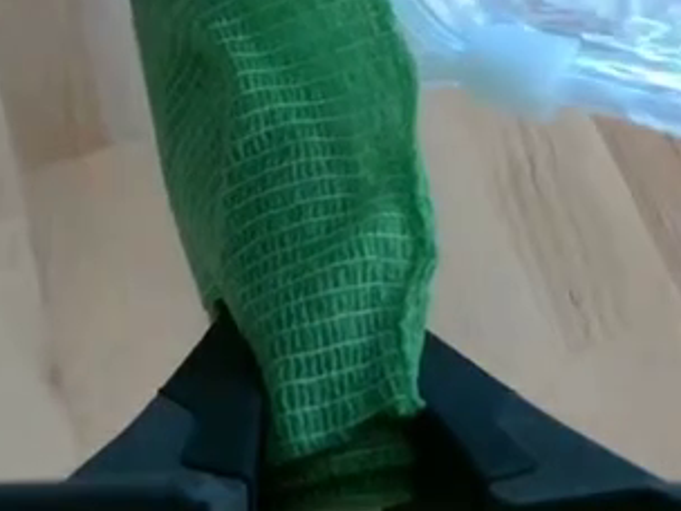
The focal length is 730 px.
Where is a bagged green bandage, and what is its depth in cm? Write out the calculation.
Location: (278, 72)
Endpoints: (171, 200), (417, 152)
Apparent size = √((417 − 171)² + (200 − 152)²) = 251 px
True size ≈ 3.2 cm
Depth = focal length × true size / apparent size = 730 × 3.2 / 251 = 9.3 cm
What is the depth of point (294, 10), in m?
0.091
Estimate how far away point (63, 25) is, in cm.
23.2
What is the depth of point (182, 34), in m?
0.094
